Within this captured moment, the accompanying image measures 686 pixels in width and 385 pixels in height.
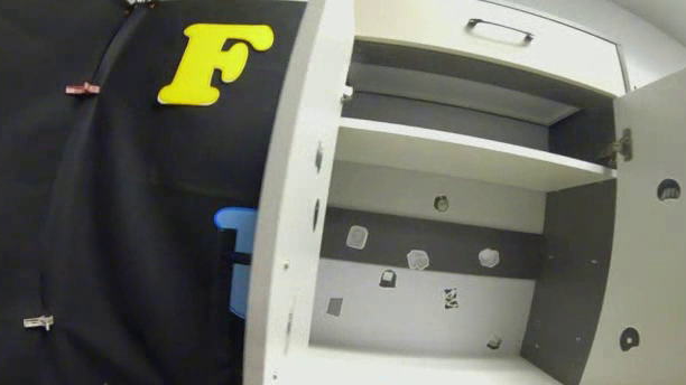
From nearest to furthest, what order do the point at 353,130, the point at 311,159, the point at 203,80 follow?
the point at 311,159 < the point at 353,130 < the point at 203,80

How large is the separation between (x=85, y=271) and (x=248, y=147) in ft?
1.918

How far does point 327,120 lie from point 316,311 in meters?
0.532

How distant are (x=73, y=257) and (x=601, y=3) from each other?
6.922 feet

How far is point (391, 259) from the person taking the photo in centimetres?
75.1

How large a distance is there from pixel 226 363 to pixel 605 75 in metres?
1.113

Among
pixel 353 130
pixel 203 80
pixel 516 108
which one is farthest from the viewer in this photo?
pixel 203 80

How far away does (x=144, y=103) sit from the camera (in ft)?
2.777

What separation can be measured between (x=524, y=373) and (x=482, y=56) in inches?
27.44

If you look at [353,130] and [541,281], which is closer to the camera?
[353,130]

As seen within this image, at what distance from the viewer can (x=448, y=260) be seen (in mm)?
745

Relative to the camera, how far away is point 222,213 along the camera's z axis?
0.834 meters

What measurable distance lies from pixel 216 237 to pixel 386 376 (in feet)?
1.736

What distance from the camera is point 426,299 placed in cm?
73.5

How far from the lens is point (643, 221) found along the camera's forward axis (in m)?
0.388

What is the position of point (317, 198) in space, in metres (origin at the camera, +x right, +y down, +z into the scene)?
(-0.027, 0.007, 0.381)

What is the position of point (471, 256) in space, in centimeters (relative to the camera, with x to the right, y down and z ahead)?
(28.4, 15.8, 74.3)

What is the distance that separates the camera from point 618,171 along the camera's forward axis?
0.468 meters

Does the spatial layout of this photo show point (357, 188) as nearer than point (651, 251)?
No

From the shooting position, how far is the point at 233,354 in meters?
0.793

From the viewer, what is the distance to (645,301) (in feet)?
1.137

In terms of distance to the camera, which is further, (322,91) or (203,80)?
(203,80)

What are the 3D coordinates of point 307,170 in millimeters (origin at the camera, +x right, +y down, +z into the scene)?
(-29, -21, 295)
